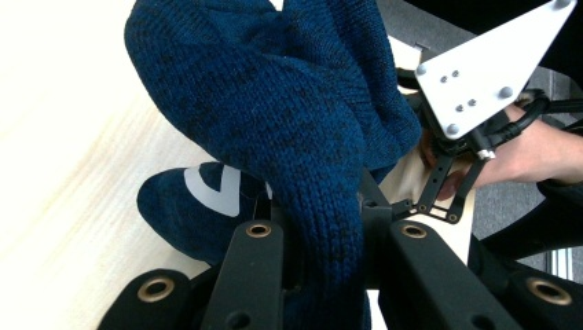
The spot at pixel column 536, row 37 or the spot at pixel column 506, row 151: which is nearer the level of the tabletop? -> The spot at pixel column 506, row 151.
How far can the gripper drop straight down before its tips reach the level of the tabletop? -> ~14.7 centimeters.
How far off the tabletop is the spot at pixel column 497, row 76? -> ~13.7 centimeters.
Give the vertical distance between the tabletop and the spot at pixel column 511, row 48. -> ~14.7 centimeters.
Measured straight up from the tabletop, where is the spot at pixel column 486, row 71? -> ~13.5 centimeters.
